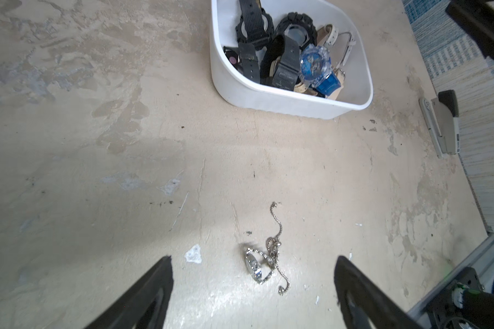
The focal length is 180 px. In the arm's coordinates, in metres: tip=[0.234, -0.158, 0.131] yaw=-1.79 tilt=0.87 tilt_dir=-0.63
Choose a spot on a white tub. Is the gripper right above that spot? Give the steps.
White tub: at (246, 94)
Spot straight below the gripper: (209, 242)
Gap right in the picture: about 0.019 m
Gap up in the picture: about 0.144 m
Picture right, in the arm's axes = (cos(yaw), sin(yaw)) = (cos(-1.79), sin(-1.79)) = (-0.217, -0.976)
Picture up, in the arm's axes = (-sin(yaw), cos(yaw)) = (0.976, -0.217)
Move = gap right * picture right + gap up * picture up = 0.019 * (-0.217, -0.976) + 0.144 * (0.976, -0.217) = (0.136, -0.050) m
Target = tip + move = (0.234, -0.158) + (0.136, -0.050) = (0.370, -0.208) m
Distance to move = sqrt(0.136^2 + (-0.050)^2) = 0.145 m
Lined up (within 0.02 m)? 0.145 >= 0.02, so no
